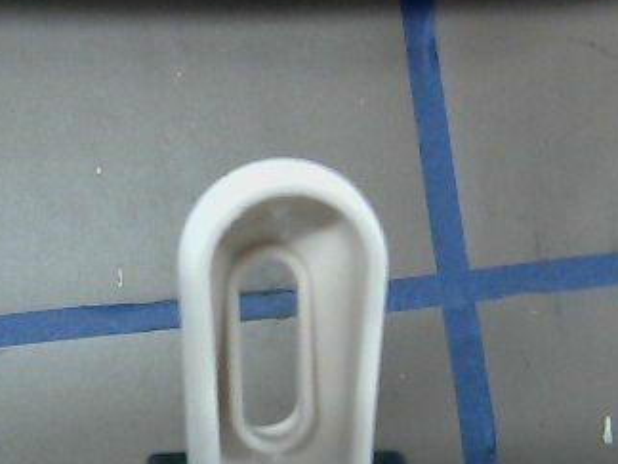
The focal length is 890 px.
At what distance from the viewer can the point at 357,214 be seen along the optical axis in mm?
149

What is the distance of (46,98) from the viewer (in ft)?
0.934

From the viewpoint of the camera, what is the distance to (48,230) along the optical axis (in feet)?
0.918

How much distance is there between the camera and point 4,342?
275 mm

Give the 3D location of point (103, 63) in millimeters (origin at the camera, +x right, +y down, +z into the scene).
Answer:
(-66, -54, 287)

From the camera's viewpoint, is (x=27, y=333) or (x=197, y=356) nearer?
(x=197, y=356)

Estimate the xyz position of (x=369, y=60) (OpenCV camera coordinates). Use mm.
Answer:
(19, -54, 289)

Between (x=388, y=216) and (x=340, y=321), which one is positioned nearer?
(x=340, y=321)

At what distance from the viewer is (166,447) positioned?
273mm

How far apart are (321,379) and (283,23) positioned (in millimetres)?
159

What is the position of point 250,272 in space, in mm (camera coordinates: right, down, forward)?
(-18, 13, 280)

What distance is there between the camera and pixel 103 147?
283 mm

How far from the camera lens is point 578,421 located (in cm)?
27.8

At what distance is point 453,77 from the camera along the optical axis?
0.949ft

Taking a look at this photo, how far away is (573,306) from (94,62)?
16.9 centimetres

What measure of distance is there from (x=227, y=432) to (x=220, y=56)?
157mm

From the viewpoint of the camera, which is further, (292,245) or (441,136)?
(441,136)

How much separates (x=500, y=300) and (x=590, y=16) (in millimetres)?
94

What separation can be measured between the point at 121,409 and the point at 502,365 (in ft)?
0.390

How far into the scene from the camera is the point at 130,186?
0.282 metres

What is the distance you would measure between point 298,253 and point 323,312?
1.1 cm
